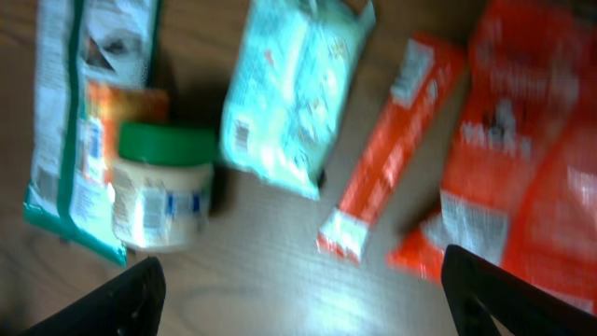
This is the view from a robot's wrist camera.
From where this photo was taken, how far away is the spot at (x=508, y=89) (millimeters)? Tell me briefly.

The z-distance from the camera to the spot at (x=508, y=89) is 148 millimeters.

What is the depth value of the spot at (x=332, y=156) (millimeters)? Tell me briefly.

Along the camera's viewing axis, the spot at (x=332, y=156) is 214 millimeters out.

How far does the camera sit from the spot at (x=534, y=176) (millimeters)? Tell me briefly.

The range from the camera to the spot at (x=534, y=176) is 152 millimeters.

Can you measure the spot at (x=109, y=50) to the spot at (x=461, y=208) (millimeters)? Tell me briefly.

The spot at (x=461, y=208) lies at a distance from the spot at (x=109, y=50) of about 283 millimeters.

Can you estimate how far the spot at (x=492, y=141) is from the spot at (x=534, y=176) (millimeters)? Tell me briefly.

The spot at (x=492, y=141) lies at a distance from the spot at (x=534, y=176) of about 27 millimeters.

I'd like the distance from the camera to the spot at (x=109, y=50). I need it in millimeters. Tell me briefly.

Measured from the camera, the spot at (x=109, y=50) is 247 millimeters away.

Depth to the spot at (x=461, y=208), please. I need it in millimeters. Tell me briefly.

The camera is separated from the spot at (x=461, y=208) by 160 millimeters.

